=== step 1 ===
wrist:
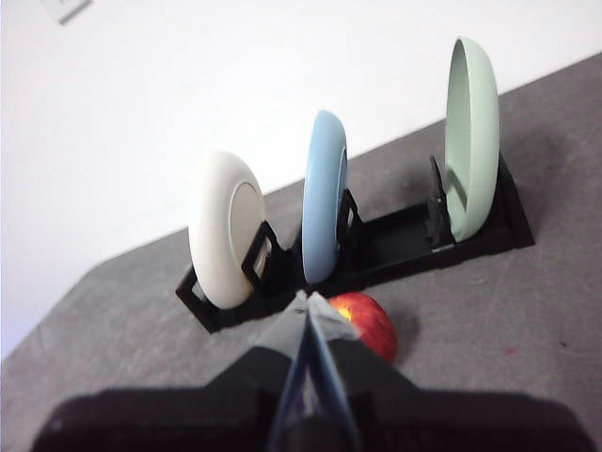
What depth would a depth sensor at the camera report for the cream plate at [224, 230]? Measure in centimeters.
46.0 cm.
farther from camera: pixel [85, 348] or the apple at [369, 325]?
Pixel [85, 348].
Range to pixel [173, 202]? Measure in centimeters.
95.0 cm.
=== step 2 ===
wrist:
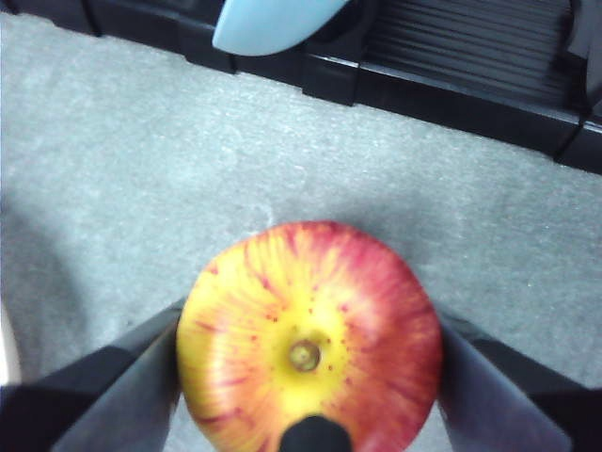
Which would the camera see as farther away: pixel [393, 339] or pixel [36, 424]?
Pixel [393, 339].
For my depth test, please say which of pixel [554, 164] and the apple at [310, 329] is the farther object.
Pixel [554, 164].
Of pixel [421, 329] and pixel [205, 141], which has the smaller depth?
Pixel [421, 329].
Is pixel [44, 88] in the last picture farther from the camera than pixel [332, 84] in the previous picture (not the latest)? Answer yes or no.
No.
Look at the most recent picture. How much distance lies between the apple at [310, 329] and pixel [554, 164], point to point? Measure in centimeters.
13.9 cm.
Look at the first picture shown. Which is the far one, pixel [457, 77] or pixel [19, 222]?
Pixel [19, 222].
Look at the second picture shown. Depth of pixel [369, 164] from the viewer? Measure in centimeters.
18.0 cm.
